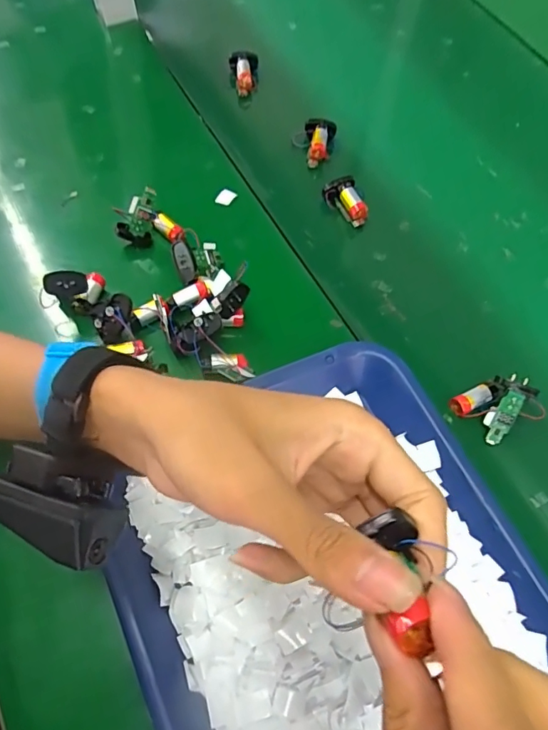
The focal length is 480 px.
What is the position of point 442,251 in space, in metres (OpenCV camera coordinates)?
(0.160, -0.104, 0.485)

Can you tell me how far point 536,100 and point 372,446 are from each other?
1.994 ft

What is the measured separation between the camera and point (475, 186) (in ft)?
1.74

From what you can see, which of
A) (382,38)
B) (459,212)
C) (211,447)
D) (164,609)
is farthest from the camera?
(382,38)

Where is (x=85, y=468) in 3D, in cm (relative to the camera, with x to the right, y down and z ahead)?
(-8.2, 4.6, 20.5)

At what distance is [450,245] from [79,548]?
0.43 meters

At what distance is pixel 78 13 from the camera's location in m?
0.65

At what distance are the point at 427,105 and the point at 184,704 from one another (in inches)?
24.88

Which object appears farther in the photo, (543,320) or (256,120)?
(256,120)

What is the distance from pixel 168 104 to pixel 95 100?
8.3cm

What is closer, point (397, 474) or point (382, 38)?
point (397, 474)

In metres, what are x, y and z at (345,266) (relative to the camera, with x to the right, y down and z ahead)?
(0.067, -0.088, 0.473)

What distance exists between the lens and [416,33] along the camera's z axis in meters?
0.67

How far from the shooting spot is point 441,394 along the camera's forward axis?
411mm

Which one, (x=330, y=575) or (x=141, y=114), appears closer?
(x=330, y=575)

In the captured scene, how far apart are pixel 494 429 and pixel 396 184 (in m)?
0.29

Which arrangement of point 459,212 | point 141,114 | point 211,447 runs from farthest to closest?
point 141,114 > point 459,212 > point 211,447

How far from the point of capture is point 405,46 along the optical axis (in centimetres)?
65.4

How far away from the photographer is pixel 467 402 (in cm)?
38.8

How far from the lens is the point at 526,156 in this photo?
55.3 centimetres

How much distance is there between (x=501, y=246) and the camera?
1.599ft

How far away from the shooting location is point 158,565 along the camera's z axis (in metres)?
0.31

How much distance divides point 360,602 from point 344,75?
624 millimetres
